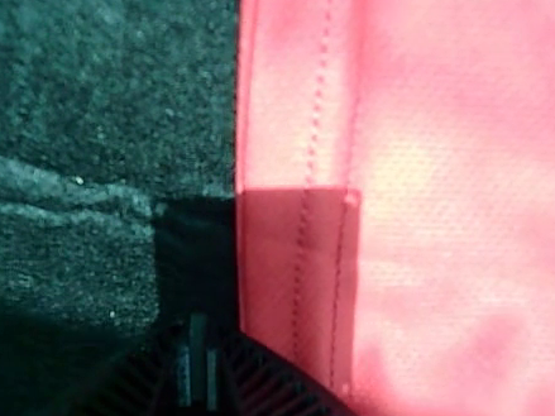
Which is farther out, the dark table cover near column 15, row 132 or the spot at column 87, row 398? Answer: The dark table cover near column 15, row 132.
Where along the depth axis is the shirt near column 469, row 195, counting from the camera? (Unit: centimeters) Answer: 11.6 centimeters.
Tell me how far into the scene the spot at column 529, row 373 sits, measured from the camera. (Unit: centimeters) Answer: 12.6 centimeters.
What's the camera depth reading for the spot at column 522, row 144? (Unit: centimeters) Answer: 11.7 centimeters.
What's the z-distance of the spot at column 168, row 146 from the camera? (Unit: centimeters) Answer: 11.4 centimeters.
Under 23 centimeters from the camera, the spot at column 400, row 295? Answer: Yes.
